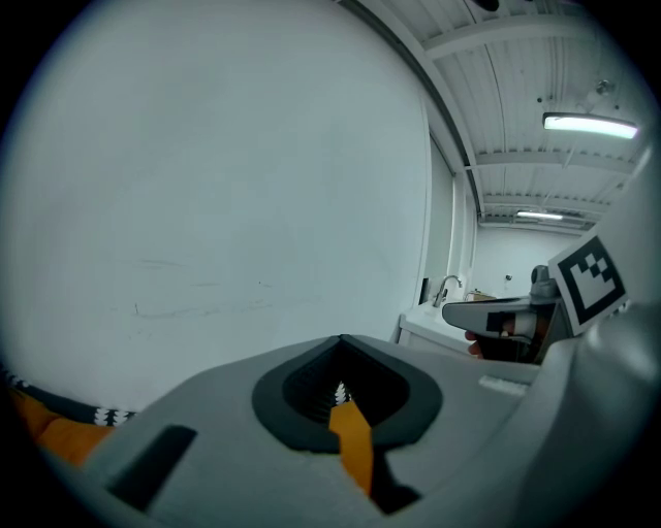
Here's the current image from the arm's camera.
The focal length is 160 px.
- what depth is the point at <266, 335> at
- 0.343 m.
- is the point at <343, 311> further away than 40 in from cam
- Nope.
